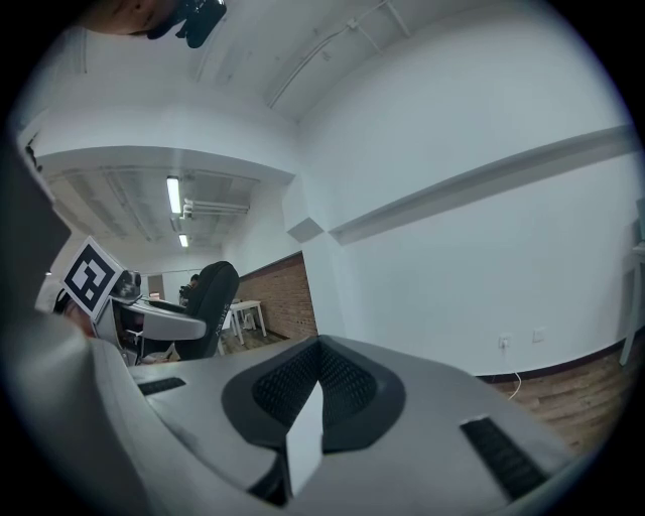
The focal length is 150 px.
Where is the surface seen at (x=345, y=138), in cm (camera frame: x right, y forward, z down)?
(17.6, 106.1, -96.9)

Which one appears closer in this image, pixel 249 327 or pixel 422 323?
pixel 422 323

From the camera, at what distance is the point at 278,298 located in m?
2.25

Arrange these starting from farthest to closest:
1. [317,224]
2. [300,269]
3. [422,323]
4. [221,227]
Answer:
[221,227] → [300,269] → [317,224] → [422,323]

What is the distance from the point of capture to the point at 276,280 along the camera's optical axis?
225.6 cm

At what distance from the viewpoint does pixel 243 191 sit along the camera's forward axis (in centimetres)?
253.3

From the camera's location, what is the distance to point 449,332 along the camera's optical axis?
785 millimetres

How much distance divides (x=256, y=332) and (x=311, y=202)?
2729 millimetres

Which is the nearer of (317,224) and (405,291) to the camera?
(405,291)

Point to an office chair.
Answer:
[212, 302]

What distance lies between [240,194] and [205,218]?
124.1cm

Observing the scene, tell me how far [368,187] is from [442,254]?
0.67 m

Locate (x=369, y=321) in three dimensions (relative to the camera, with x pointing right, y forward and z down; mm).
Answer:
(395, 1228, 565)

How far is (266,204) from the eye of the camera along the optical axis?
2153mm

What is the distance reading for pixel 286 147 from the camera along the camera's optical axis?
1.27 meters

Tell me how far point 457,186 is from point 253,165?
145.1cm

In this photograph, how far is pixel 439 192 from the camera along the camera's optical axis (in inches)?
31.24

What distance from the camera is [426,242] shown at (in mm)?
889
